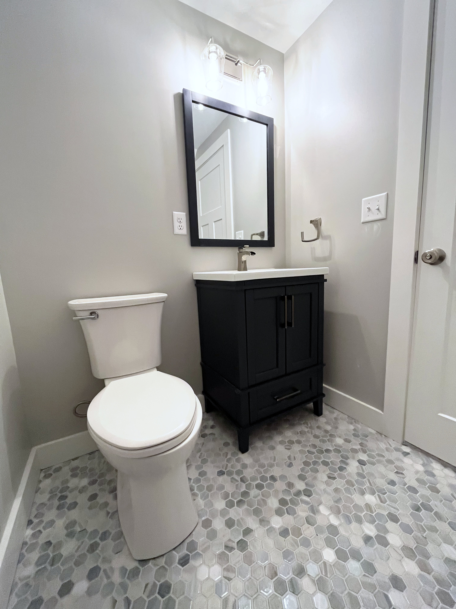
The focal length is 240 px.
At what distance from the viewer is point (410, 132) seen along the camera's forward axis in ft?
3.08

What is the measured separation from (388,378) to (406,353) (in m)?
0.15

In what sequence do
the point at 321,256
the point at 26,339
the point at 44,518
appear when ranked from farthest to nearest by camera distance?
the point at 321,256
the point at 26,339
the point at 44,518

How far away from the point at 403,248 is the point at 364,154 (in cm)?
49

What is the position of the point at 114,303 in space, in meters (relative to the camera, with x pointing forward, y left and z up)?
(1.00, 0.48, 0.01)

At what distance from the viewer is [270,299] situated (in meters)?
1.09

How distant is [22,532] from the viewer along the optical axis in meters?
0.77

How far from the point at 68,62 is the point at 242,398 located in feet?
5.21

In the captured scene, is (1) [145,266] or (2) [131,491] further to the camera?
(1) [145,266]

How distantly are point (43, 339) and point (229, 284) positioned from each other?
0.84m

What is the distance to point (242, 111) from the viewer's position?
4.42 ft

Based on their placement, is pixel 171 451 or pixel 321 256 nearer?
pixel 171 451

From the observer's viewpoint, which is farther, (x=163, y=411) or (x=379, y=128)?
(x=379, y=128)

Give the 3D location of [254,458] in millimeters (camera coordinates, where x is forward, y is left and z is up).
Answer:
(1062, -118, -691)

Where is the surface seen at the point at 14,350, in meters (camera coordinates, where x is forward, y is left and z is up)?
(0.98, 0.88, -0.19)

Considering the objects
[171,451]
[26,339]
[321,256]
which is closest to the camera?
[171,451]

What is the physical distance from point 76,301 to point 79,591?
0.90m

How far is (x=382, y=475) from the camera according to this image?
0.94 m

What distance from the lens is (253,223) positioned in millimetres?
1474

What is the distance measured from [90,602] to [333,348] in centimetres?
135

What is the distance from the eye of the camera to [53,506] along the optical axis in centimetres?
88

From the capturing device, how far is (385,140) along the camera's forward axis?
1.04 m

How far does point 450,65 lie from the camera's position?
84 centimetres
